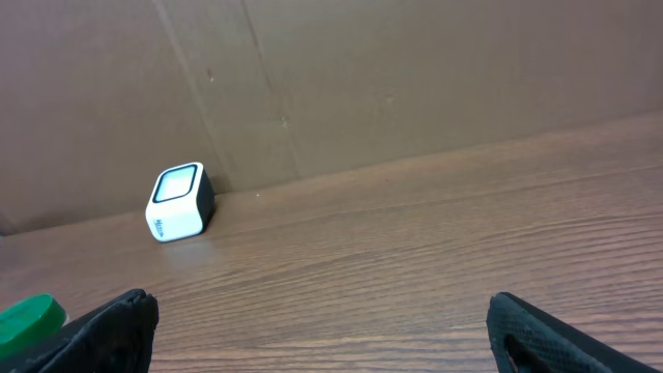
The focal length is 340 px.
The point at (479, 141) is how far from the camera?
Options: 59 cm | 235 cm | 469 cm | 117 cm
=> 59 cm
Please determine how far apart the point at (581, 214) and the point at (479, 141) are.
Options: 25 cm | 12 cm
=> 25 cm
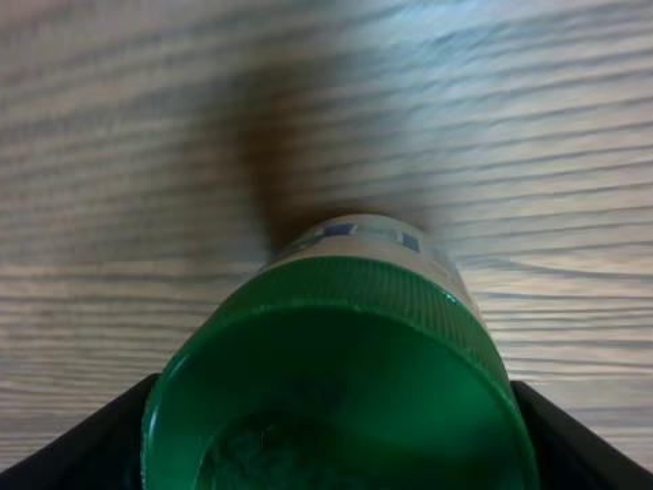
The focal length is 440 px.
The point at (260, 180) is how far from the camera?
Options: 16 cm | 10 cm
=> 16 cm
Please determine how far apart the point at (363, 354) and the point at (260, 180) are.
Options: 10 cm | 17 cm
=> 10 cm
